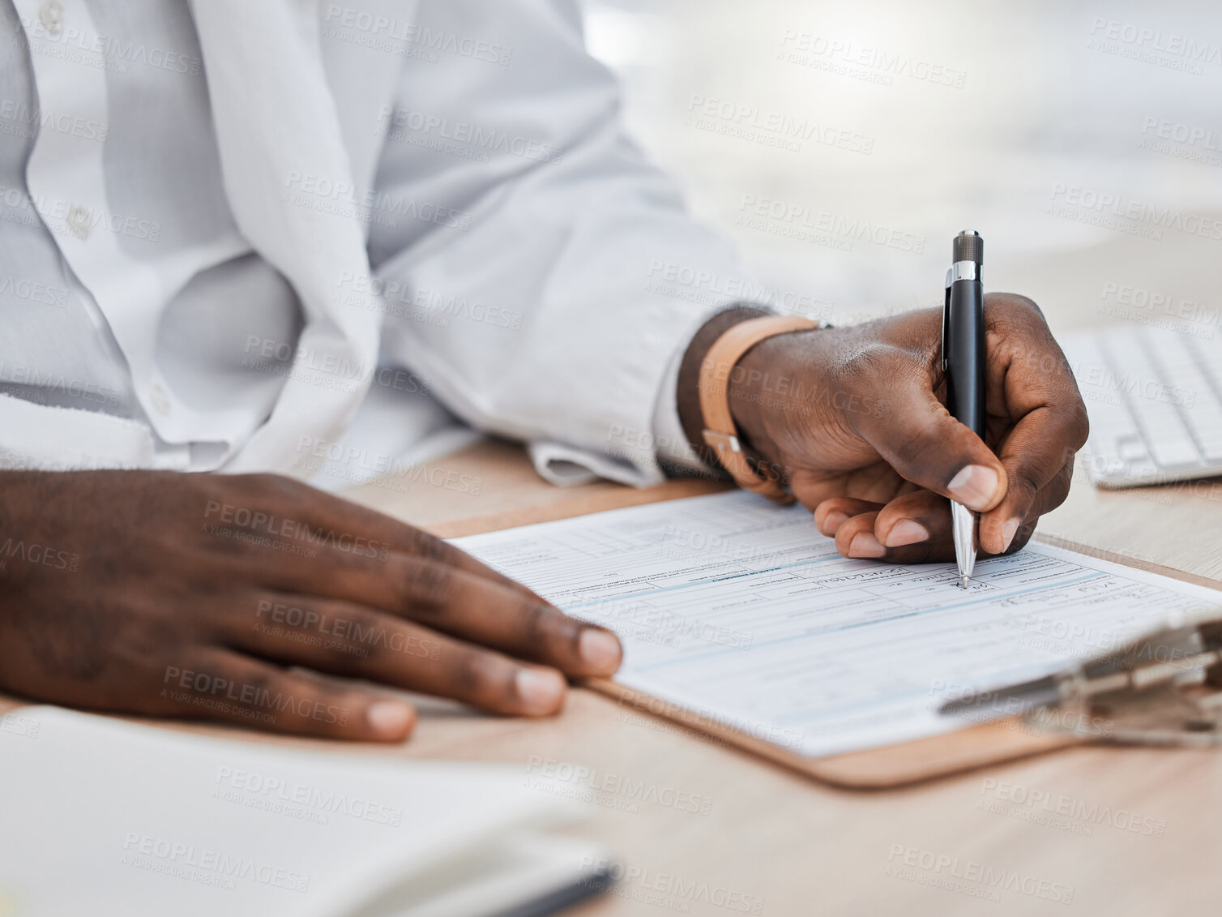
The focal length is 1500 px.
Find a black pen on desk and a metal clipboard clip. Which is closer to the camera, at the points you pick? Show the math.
Black pen on desk: pixel (965, 368), depth: about 53.1 cm
Metal clipboard clip: pixel (1139, 690), depth: about 42.1 cm
Depths: 42.1 < 53.1
Answer: metal clipboard clip
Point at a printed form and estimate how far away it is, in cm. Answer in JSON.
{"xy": [839, 618], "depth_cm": 47.6}
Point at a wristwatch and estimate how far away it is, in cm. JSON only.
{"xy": [721, 404], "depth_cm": 62.4}
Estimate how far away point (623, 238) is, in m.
0.697
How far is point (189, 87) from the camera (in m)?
0.639
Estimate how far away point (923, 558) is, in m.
0.537
